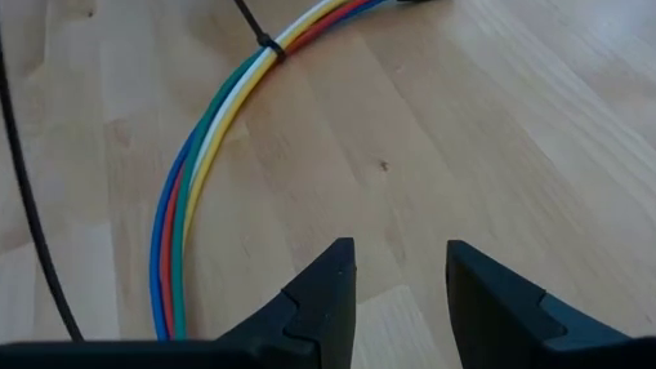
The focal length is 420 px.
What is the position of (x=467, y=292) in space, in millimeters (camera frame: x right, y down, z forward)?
(28, 22, 83)

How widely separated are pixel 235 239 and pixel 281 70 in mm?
118

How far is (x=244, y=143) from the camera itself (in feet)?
0.808

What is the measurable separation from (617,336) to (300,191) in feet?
0.566

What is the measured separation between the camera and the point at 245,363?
36 millimetres

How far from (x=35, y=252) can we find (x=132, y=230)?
5.7cm

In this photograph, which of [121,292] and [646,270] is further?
[121,292]

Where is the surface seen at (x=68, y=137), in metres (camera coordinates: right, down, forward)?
(-0.169, -0.031, 0.283)

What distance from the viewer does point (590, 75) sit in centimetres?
22.1

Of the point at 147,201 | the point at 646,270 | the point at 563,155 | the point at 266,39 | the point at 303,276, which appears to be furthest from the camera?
the point at 266,39

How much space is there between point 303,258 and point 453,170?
0.281 ft

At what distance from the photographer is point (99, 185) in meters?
0.254

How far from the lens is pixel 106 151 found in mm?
268

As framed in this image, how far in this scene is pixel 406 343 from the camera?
0.168 m

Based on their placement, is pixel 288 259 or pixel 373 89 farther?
pixel 373 89

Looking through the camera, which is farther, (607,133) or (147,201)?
(147,201)

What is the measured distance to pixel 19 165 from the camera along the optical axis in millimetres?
279

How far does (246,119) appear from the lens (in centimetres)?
25.6

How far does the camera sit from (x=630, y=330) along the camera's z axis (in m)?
0.150

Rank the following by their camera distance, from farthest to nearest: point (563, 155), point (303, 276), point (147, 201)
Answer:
point (147, 201) → point (563, 155) → point (303, 276)

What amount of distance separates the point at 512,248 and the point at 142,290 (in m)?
0.176

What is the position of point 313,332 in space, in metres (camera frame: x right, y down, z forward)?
(-0.002, 0.022, 0.061)

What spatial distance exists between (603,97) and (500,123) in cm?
5.6
